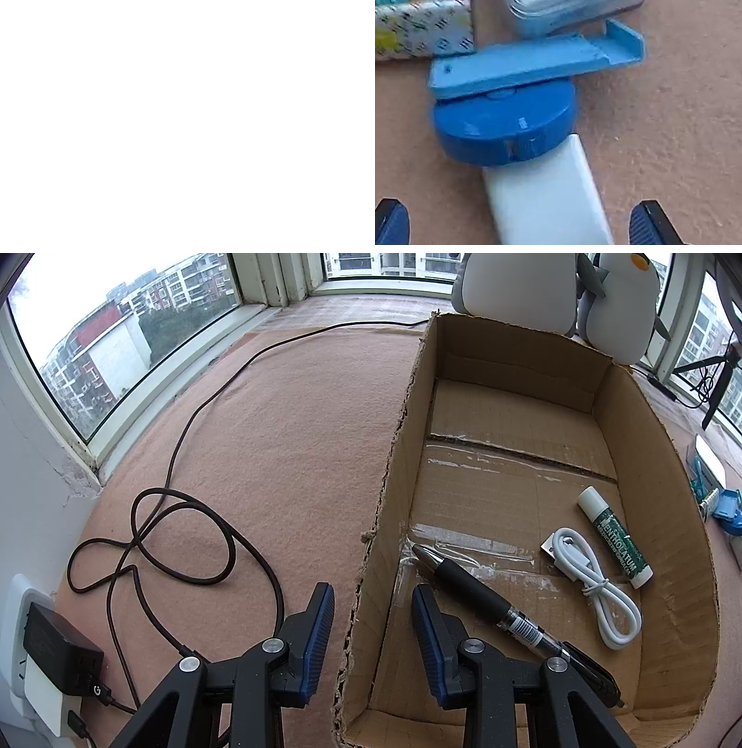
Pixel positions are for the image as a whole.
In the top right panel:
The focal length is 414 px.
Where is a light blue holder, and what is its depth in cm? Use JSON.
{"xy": [537, 63], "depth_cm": 14.6}
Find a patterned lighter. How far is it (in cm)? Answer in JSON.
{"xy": [382, 39], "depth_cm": 16.1}
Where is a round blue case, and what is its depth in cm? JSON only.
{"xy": [506, 127], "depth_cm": 12.7}
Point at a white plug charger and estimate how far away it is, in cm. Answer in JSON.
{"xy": [550, 224], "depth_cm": 12.7}
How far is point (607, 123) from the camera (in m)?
0.164
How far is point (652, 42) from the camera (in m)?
0.178
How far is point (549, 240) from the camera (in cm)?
12.5
